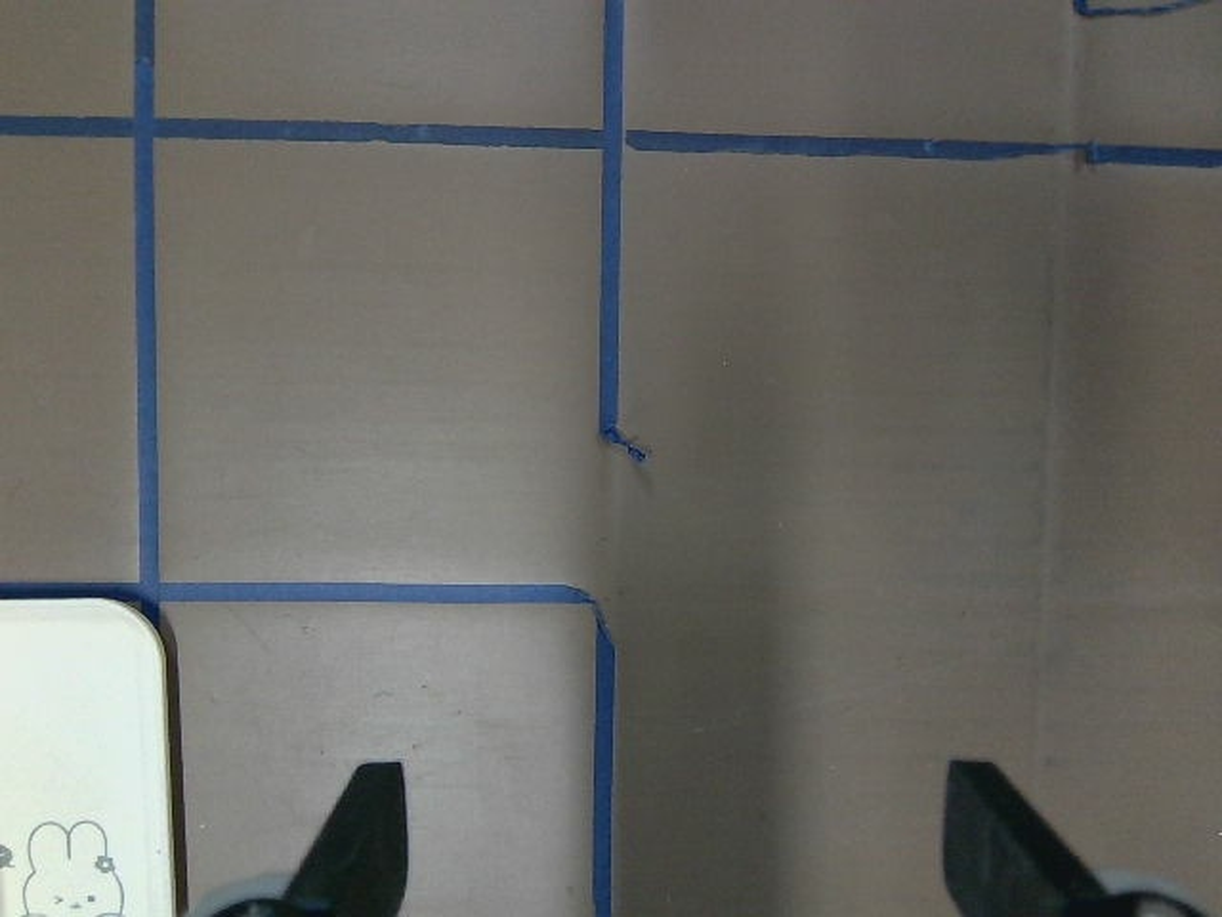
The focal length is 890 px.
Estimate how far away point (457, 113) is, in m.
0.459
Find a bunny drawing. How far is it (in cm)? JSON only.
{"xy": [73, 879], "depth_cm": 47.2}
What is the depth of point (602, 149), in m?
0.463
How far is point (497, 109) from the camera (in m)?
0.460
